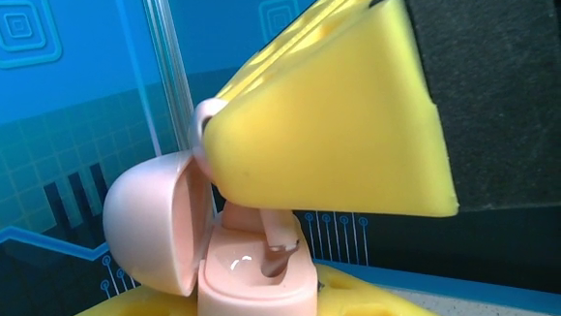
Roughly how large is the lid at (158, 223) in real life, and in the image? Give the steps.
Physical size ~ 2.4 cm
Endpoints: (158, 157), (158, 289)
Size in the image = 289 - 157 = 132 px
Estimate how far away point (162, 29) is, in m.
0.757
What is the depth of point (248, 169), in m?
0.060
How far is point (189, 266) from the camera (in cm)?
6.6
